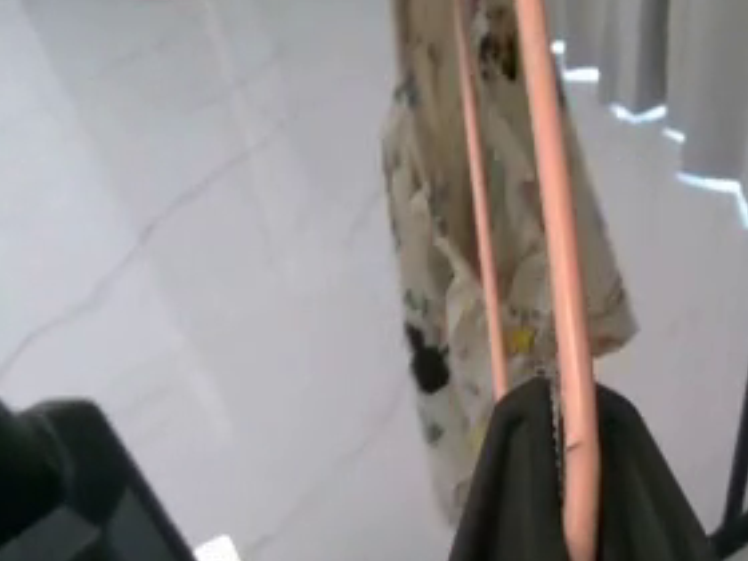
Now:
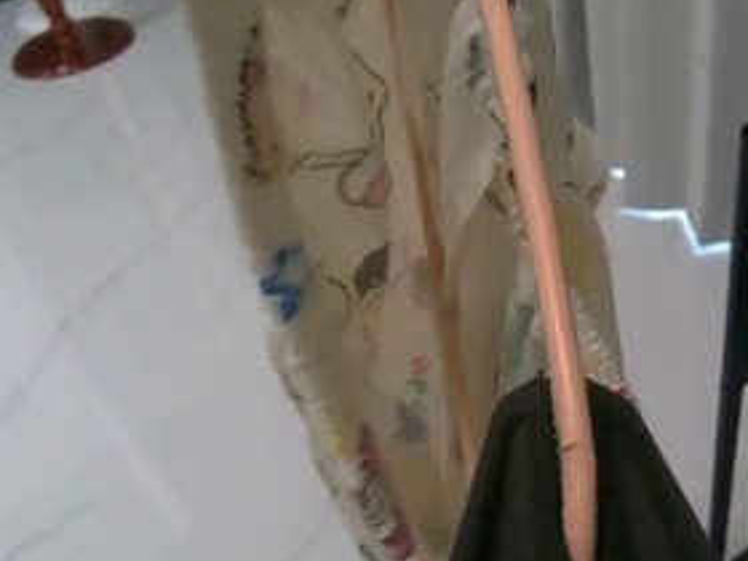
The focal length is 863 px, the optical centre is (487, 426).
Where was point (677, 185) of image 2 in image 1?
[734, 156]
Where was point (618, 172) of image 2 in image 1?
[678, 136]
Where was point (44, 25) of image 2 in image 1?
out of view
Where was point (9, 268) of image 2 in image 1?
[101, 172]
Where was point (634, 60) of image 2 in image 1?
[715, 24]
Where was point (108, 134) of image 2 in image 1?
[201, 54]
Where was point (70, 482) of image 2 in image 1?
[145, 373]
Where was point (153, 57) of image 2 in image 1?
out of view
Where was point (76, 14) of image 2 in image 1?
out of view
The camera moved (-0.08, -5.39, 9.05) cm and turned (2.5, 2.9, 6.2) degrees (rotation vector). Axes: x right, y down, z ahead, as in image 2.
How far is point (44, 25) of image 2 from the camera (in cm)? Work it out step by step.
Same point in image 1: out of view, so can't triangulate
Depth by eye ≈ 277.8 cm
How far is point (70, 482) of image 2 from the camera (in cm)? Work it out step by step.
Same point in image 1: (145, 373)
Lens distortion: small
Without the rotation = (145, 373) rotated by (-2.5, -2.9, -6.2) degrees = (92, 450)
Parallax in y = 450 − 482 = -32 px
Pixels from centre = 450 − 426 = 24 px
Depth = (focal length × move down − pixels from centre × move ahead) ÷ parallax = (863 × (-5.39) − 24 × 9.05) ÷ (-32) = (-4651.57 − 217.2) ÷ (-32) = -4868.77 ÷ (-32) = 152.1 cm
